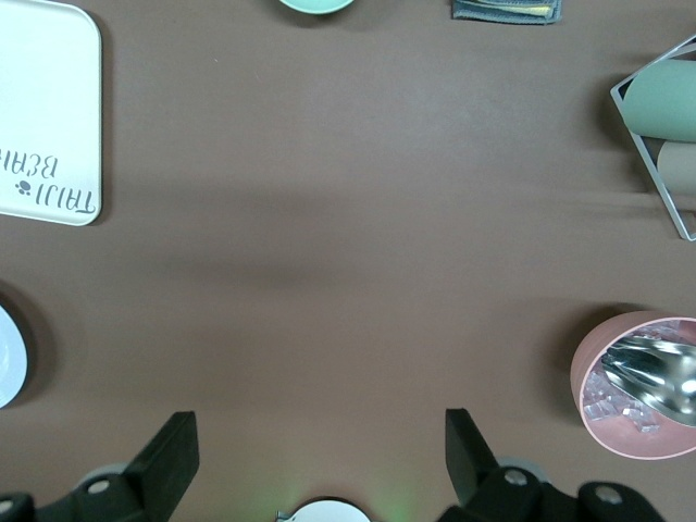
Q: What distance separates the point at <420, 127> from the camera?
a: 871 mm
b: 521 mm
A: b
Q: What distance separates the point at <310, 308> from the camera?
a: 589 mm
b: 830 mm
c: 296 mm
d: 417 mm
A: a
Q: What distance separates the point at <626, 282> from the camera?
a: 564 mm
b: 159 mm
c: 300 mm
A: a
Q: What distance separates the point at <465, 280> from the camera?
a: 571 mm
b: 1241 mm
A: a
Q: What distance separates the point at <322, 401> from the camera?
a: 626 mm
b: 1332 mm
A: a
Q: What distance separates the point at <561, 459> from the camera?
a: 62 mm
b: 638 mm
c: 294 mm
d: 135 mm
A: b
